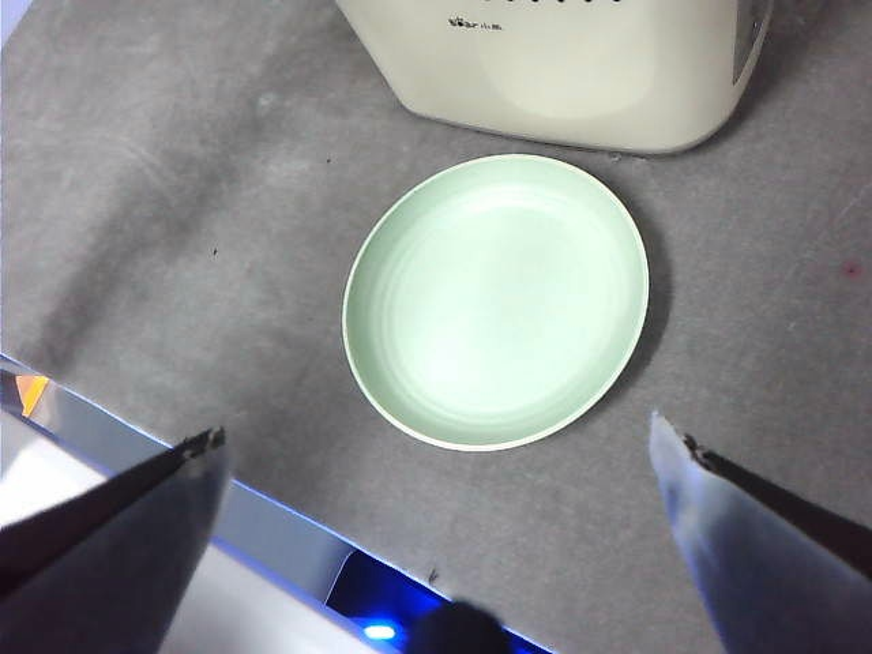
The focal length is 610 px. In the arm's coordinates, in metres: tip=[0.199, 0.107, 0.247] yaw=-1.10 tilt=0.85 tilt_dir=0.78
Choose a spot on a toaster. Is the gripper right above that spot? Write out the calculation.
Toaster: pixel (636, 75)
Where the gripper would land: (580, 543)
Offset right in the image ≈ 0.058 m
Offset up in the image ≈ 0.220 m
Image right, in the arm's axes = (cos(yaw), sin(yaw)) = (cos(-1.10), sin(-1.10)) = (0.454, -0.891)
Image up, in the arm's axes = (-sin(yaw), cos(yaw)) = (0.891, 0.454)
Move = offset right × image right + offset up × image up = 0.058 × (0.454, -0.891) + 0.220 × (0.891, 0.454) = (0.222, 0.048) m
Goal = tip + move = (0.199, 0.107) + (0.222, 0.048) = (0.421, 0.155) m
Length of the move = √(0.222² + 0.048²) = 0.227 m
Lined up (within 0.02 m)? 0.227 ≥ 0.02, so no
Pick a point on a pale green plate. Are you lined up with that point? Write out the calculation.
Pale green plate: pixel (495, 305)
Where the gripper would land: (580, 543)
Offset right in the image ≈ -0.042 m
Offset up in the image ≈ 0.147 m
Image right, in the arm's axes = (cos(yaw), sin(yaw)) = (cos(-1.10), sin(-1.10)) = (0.454, -0.891)
Image up, in the arm's axes = (-sin(yaw), cos(yaw)) = (0.891, 0.454)
Move = offset right × image right + offset up × image up = -0.042 × (0.454, -0.891) + 0.147 × (0.891, 0.454) = (0.112, 0.104) m
Goal = tip + move = (0.199, 0.107) + (0.112, 0.104) = (0.311, 0.211) m
Length of the move = √(0.112² + 0.104²) = 0.153 m
Lined up (within 0.02 m)? 0.153 ≥ 0.02, so no
